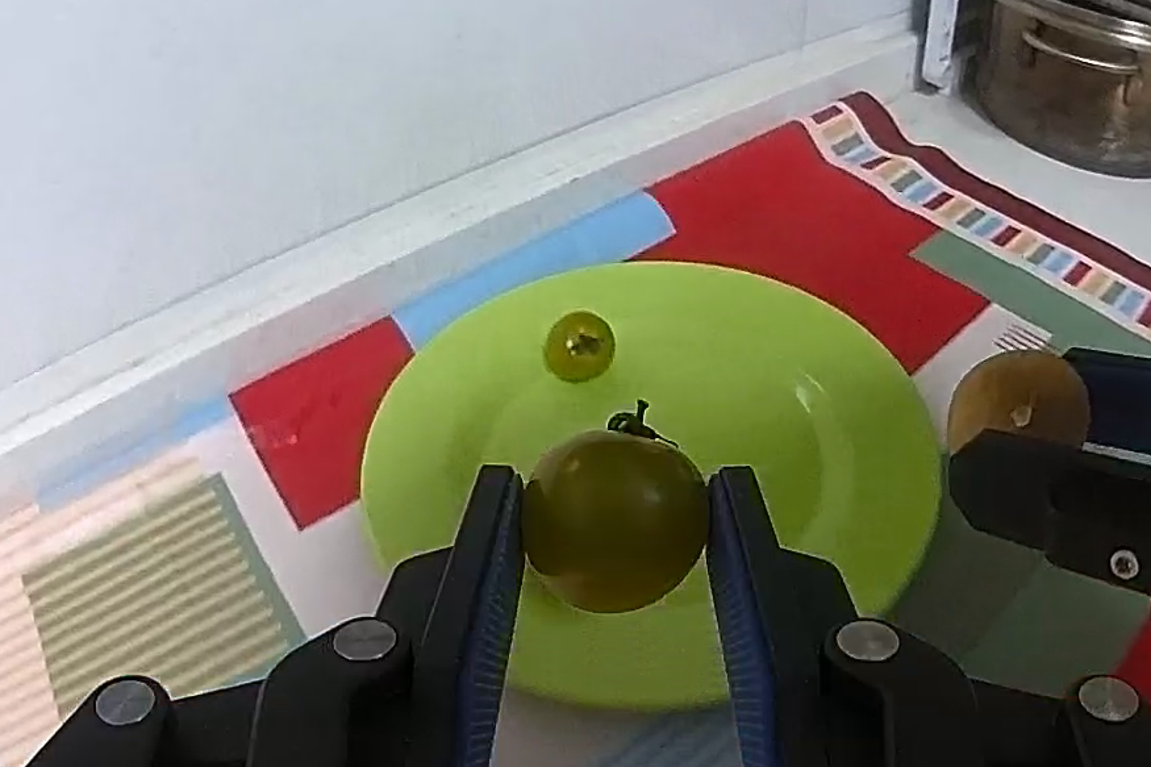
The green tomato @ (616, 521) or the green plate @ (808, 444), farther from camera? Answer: That would be the green plate.
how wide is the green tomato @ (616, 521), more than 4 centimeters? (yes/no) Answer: No
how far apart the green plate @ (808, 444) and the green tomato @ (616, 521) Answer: Around 21.9 centimeters.
